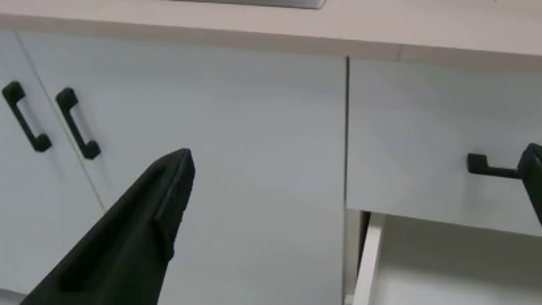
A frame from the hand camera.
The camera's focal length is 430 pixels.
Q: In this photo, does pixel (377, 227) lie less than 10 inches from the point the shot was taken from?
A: no
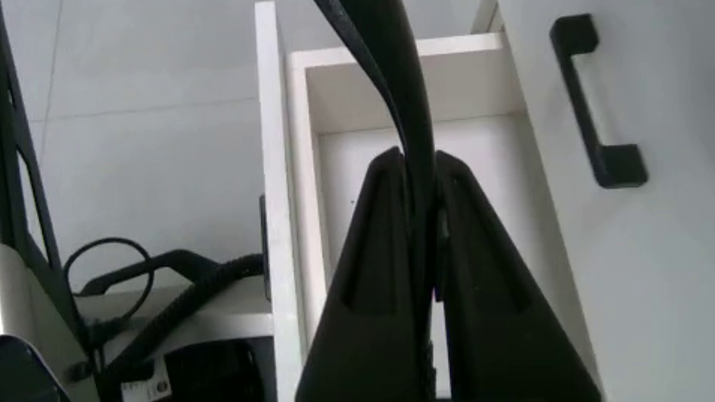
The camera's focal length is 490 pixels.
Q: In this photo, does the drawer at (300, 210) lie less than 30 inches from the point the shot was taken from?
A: yes
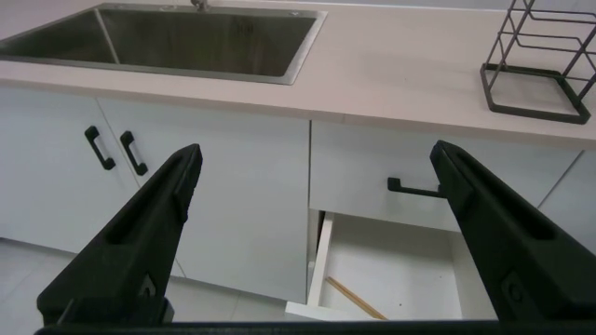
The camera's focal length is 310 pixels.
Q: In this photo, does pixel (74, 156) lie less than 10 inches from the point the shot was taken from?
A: no
